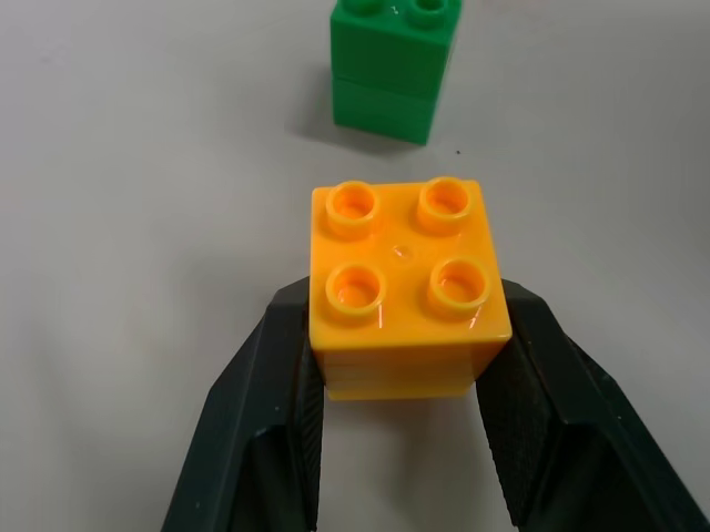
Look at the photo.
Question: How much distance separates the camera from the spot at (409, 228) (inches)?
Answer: 3.2 inches or so.

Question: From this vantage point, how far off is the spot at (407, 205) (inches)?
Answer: About 3.3 inches from the camera.

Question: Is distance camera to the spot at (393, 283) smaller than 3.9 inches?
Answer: Yes.

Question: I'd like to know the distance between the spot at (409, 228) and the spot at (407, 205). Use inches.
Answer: My estimate is 0.2 inches.

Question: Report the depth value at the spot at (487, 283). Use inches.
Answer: The camera is 2.8 inches from the spot at (487, 283).

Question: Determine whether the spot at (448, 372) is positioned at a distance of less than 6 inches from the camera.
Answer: Yes.

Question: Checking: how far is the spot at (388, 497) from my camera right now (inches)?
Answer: Approximately 3.6 inches.

